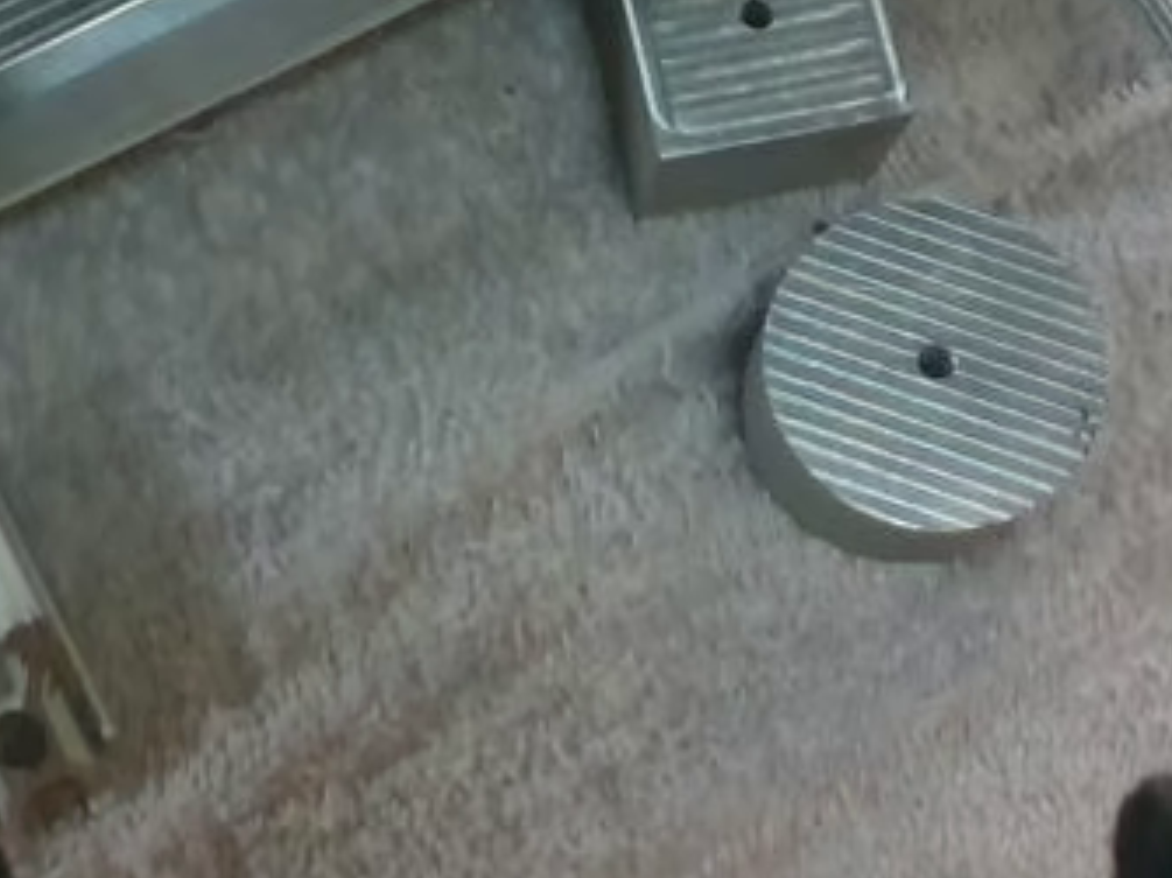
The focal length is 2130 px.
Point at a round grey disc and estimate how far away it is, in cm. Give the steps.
Pixel: (921, 404)
Opposite edges: (873, 554), (986, 216)
Span in the image = sqrt((986 - 873)^2 + (554 - 216)^2) = 356 px
True span ≈ 5.2 cm
Distance = focal length * true span / span in the image = 2130 * 5.2 / 356 = 31.1 cm
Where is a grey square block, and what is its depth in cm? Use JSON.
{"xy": [743, 36], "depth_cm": 31.6}
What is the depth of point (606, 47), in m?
0.337
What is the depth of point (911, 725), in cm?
31.6
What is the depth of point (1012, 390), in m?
0.302
